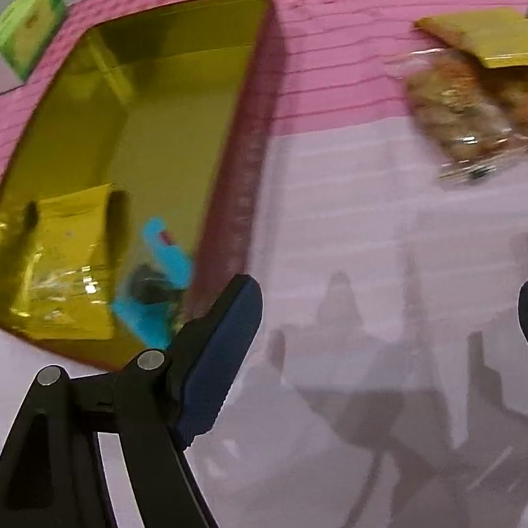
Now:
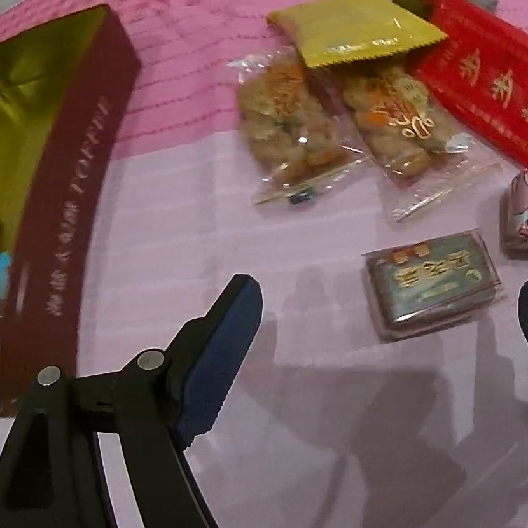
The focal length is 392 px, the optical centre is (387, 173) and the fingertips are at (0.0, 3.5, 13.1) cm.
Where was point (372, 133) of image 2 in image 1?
out of view
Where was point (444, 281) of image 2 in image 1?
out of view
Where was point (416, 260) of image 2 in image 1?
out of view
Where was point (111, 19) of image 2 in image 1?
[272, 5]
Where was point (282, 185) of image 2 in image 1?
[460, 163]
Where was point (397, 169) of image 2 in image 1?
out of view
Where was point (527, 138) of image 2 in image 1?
out of view
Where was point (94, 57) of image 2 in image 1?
[262, 36]
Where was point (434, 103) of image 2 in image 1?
out of view
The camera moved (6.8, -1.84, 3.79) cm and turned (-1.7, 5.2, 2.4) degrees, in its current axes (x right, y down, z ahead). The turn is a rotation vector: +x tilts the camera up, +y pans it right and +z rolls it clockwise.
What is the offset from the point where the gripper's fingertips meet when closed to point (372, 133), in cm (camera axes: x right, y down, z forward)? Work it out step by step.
In image 1: out of view, so can't triangulate
Depth ~ 17.6 cm
Right of the camera = (x - centre x) * depth / focal length = (372 - 387) * 17.6 / 392 = -0.7 cm
Down from the camera = (y - centre y) * depth / focal length = (133 - 173) * 17.6 / 392 = -1.8 cm
From the fingertips = (right, down, depth) - fingertips = (-0.7, -1.8, 17.6) - (0.0, 3.5, 13.1) = (-0.7, -5.3, 4.5) cm
Between the fingers? no
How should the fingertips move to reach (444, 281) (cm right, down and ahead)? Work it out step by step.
In image 1: out of view, so can't triangulate
Depth ~ 13.7 cm
Right of the camera = (x - centre x) * depth / focal length = (444 - 387) * 13.7 / 392 = 2.0 cm
Down from the camera = (y - centre y) * depth / focal length = (281 - 173) * 13.7 / 392 = 3.8 cm
From the fingertips = (right, down, depth) - fingertips = (2.0, 3.8, 13.7) - (0.0, 3.5, 13.1) = (2.0, 0.3, 0.6) cm
Between the fingers? maybe
